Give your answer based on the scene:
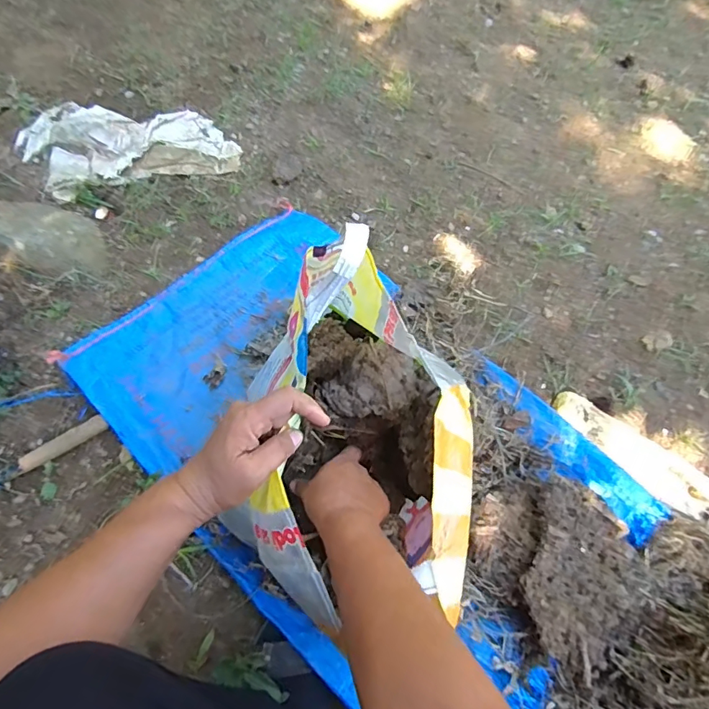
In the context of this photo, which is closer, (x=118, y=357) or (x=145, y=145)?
(x=118, y=357)

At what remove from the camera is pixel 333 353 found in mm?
532

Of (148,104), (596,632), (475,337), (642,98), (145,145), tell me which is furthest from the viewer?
(642,98)

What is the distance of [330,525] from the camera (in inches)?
17.07

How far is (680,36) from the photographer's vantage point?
128.2 cm

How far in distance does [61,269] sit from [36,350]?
0.138 metres

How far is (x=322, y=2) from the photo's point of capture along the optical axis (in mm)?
1169

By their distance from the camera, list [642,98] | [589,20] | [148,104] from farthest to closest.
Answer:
[589,20], [642,98], [148,104]

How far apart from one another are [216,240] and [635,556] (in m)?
0.761

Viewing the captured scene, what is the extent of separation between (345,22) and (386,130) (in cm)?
38.7

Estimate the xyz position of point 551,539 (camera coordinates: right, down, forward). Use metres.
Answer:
(0.227, 0.216, 0.594)

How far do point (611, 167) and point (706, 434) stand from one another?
0.531 metres

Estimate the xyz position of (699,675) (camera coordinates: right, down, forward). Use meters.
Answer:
(0.344, 0.321, 0.525)

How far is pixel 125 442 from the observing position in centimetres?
65.6

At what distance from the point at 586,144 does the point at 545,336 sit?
1.520ft

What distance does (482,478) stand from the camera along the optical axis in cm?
68.2

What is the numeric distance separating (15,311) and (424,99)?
0.875 m

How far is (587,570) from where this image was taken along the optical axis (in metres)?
0.578

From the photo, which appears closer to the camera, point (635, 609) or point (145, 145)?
point (635, 609)

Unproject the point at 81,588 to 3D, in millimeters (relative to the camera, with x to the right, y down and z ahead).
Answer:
(-188, 160, 323)

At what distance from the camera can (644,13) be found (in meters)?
1.327

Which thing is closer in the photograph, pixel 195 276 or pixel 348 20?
pixel 195 276

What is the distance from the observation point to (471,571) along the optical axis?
599 millimetres
